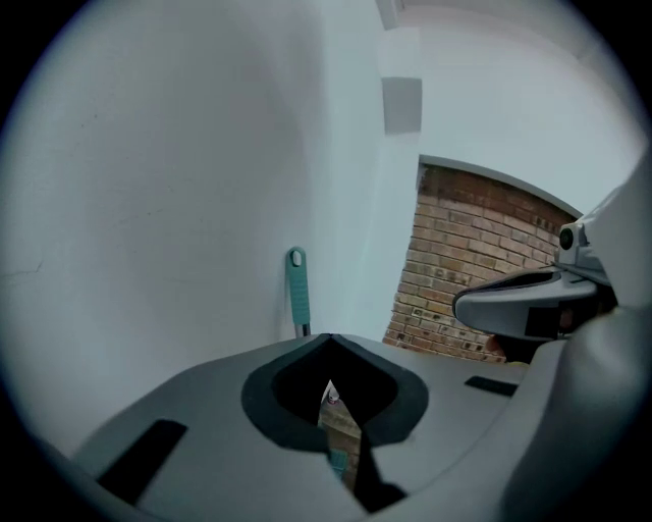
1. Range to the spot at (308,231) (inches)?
8.1 inches
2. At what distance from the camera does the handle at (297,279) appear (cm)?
17.9 centimeters
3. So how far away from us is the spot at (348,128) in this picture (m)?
0.233 meters
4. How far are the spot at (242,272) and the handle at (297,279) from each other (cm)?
6.8 centimeters
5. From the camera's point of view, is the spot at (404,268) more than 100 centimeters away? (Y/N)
N
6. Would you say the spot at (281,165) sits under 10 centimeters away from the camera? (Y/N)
N
